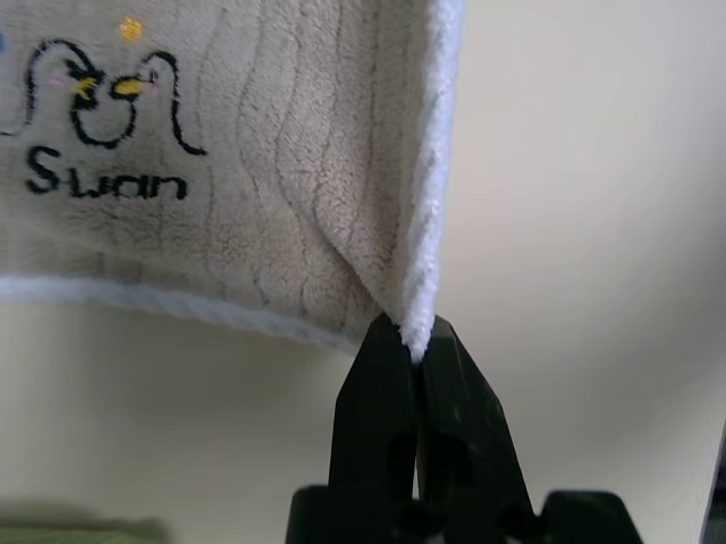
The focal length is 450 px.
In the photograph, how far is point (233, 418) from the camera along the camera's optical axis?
169 mm

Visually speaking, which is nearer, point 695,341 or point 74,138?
point 74,138

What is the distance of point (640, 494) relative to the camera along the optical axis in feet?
0.730

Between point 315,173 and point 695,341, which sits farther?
point 695,341

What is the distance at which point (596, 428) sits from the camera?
0.677ft

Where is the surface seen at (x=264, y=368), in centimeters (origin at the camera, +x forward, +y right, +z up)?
(16.6, -3.6, -3.5)

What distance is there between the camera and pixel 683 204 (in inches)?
7.35

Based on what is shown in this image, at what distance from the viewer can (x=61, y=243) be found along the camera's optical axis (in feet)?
0.397

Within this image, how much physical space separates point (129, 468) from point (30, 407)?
41 millimetres

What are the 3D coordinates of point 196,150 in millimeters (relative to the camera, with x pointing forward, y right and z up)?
(116, -43, 33)

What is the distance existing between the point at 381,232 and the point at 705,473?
0.235 m

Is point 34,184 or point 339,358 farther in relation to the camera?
point 339,358

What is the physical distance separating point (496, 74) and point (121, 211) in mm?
130

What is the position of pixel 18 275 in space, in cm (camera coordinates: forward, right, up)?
(12.5, -9.6, 0.0)

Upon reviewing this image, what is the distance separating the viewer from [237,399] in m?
0.167

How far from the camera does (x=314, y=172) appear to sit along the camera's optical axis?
0.116 metres

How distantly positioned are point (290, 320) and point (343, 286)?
0.019 meters

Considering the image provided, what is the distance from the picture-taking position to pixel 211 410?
16.6 centimetres

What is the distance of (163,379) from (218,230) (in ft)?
0.236

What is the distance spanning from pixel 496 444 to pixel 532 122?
0.131m

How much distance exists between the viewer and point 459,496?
61 mm
